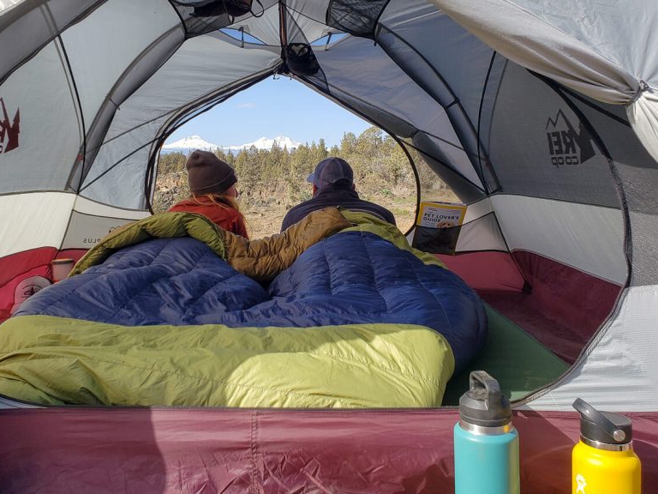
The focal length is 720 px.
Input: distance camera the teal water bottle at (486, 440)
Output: 1.03 metres.
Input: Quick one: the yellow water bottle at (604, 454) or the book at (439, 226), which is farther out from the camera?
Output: The book.
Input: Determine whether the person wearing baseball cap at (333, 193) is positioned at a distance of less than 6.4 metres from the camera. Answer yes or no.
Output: Yes.
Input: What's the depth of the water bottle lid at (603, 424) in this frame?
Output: 1.05 metres.
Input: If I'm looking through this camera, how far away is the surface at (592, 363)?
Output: 1.23 metres.
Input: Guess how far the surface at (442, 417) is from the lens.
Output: 1.17 metres.
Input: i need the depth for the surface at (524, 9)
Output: 1.26 metres.
